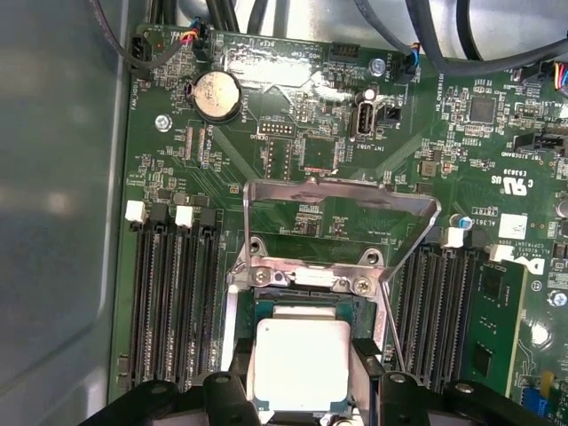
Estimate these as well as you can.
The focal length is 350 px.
pixel [381, 410]/the cpu at [302, 359] closer to camera	pixel [381, 410]
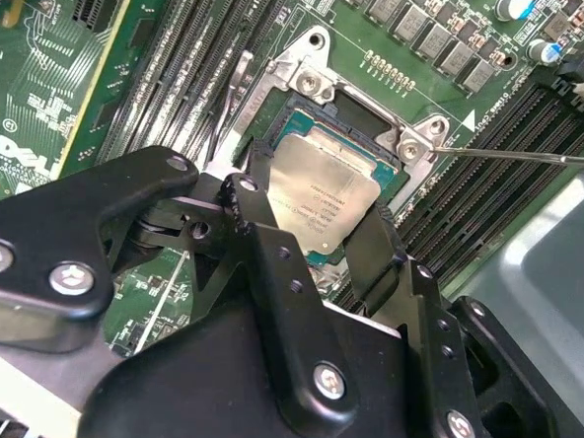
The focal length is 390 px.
pixel [37, 330]/pixel [569, 168] closer to camera	pixel [37, 330]
